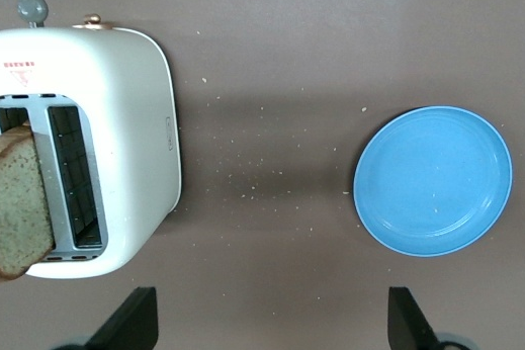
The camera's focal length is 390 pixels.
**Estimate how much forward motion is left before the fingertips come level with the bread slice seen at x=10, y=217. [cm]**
about 13.1 cm

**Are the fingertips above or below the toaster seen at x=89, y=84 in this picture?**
below

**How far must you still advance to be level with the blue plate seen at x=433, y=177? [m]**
about 0.339 m

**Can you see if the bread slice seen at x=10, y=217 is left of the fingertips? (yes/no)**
yes

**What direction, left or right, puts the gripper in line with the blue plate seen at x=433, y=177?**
right

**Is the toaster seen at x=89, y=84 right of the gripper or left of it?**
left

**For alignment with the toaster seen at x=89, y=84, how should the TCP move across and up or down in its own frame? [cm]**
left 15.6 cm / up 9.9 cm

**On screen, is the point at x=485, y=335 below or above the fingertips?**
below

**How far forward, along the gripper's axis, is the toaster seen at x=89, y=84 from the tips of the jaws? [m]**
about 0.154 m

